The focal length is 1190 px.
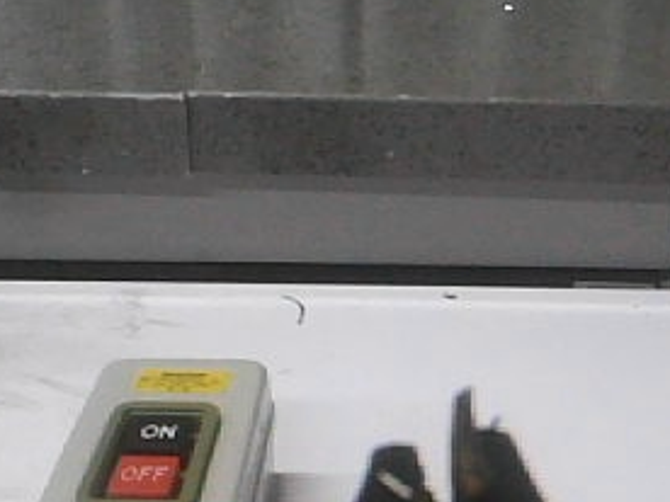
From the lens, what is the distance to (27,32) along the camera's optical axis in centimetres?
61.1

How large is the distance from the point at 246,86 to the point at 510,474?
0.439 meters

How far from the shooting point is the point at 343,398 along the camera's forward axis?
0.475 metres

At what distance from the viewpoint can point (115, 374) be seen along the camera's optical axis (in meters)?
0.401

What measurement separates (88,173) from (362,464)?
19.1cm

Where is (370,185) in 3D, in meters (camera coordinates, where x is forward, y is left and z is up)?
(0.543, -0.016, 0.030)

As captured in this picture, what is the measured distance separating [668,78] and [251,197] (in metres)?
0.200

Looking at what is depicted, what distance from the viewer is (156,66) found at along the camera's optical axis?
0.558 metres

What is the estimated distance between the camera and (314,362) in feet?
1.640

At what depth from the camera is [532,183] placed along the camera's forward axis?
1.753 feet

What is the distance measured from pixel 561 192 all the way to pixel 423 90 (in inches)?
3.13

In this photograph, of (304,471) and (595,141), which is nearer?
(304,471)

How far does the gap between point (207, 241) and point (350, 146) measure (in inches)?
3.51

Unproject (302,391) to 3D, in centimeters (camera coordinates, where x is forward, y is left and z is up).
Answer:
(48.1, 1.3, -5.6)

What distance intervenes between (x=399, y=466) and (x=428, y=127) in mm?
414

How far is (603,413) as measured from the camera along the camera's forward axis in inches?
18.16

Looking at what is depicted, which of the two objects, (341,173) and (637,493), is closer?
(637,493)

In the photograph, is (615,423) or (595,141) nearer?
(615,423)

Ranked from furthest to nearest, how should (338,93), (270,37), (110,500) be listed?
1. (270,37)
2. (338,93)
3. (110,500)

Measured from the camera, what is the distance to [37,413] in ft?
1.548

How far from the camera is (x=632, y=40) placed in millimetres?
597

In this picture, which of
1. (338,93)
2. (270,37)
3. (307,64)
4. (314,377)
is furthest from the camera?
(270,37)

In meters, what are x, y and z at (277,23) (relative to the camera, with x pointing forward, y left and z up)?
(0.629, 0.030, 0.120)
